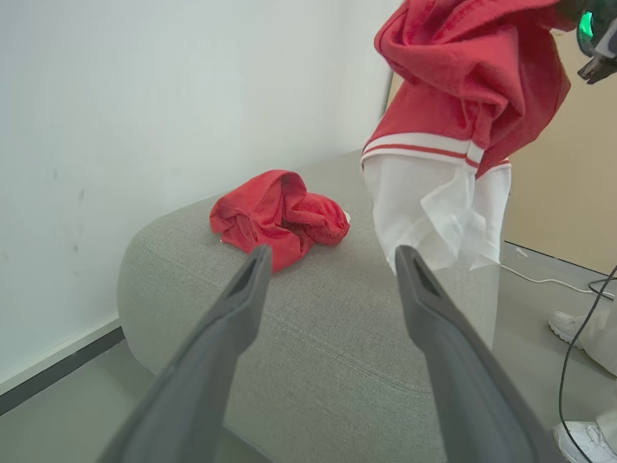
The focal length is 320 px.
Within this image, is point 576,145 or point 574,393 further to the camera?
point 576,145

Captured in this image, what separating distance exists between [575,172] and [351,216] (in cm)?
128.7

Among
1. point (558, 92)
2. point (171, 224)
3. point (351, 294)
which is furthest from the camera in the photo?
point (171, 224)

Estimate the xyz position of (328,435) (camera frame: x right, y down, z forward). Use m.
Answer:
(0.023, 0.236, 0.345)

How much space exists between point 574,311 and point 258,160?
1.249 metres

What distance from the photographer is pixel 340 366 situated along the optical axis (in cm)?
34.3

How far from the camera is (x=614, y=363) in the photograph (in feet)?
2.388

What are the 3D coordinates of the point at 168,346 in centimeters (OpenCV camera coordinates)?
(-20.2, 16.8, 45.7)

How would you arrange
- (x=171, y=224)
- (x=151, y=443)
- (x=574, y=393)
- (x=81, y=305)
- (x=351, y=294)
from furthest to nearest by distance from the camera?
(x=574, y=393) → (x=81, y=305) → (x=171, y=224) → (x=351, y=294) → (x=151, y=443)

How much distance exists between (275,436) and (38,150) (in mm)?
528

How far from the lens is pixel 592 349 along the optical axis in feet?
2.611

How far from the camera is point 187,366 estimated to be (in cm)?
6.8

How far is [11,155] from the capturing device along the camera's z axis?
0.443 meters

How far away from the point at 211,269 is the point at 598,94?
157.0 centimetres

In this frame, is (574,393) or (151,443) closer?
(151,443)

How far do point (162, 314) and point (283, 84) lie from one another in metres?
0.684

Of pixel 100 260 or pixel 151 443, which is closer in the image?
pixel 151 443

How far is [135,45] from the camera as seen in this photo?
0.532 m

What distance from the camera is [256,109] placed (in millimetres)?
815

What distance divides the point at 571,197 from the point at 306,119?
1217 mm

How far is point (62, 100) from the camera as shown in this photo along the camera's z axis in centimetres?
47.4

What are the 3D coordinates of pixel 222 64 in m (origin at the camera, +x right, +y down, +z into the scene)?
(-0.181, -0.358, 0.687)

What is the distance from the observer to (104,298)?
24.88 inches
